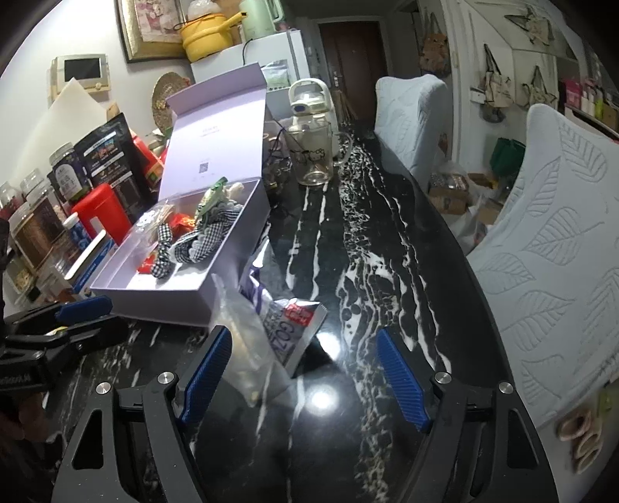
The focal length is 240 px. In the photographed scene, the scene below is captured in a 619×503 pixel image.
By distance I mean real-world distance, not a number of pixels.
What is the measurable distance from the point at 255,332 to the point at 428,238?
234mm

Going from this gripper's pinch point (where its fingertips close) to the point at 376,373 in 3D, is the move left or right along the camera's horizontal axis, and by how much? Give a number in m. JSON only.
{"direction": "right", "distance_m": 0.055}

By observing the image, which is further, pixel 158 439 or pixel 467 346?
pixel 467 346

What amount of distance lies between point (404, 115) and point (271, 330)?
66.1cm

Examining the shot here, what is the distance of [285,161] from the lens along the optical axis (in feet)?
1.839

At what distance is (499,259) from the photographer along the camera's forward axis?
354 mm

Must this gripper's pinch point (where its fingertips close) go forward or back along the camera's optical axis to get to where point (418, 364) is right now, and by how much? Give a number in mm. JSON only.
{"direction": "back", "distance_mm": 46}

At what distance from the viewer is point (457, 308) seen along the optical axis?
0.633 ft

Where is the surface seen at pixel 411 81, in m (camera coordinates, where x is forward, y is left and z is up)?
(0.508, -0.323, 0.550)

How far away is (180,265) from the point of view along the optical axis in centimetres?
31.7

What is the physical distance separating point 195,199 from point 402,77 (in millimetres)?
3581

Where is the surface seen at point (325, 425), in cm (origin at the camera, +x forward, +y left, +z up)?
(14.6, -1.6, -11.9)

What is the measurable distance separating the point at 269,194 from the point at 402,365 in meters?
0.382

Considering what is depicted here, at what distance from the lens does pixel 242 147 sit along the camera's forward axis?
1.173ft

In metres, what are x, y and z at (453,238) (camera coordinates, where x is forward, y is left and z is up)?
(0.263, -0.191, 0.033)

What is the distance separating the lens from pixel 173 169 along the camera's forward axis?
39.0 centimetres

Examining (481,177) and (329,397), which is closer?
(329,397)

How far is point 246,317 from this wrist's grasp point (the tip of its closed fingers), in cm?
6.4

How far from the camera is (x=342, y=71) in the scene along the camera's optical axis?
8.916 feet

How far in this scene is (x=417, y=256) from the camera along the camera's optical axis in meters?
0.252

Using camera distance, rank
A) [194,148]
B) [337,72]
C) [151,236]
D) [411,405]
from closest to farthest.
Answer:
[411,405] → [151,236] → [194,148] → [337,72]

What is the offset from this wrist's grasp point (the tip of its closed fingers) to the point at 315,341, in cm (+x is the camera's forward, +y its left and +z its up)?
(7.3, -0.9, -3.1)

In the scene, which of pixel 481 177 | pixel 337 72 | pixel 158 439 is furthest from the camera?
pixel 337 72

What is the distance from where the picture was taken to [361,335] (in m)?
0.198

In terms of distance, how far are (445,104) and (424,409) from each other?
552 mm

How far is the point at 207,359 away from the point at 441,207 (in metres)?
1.746
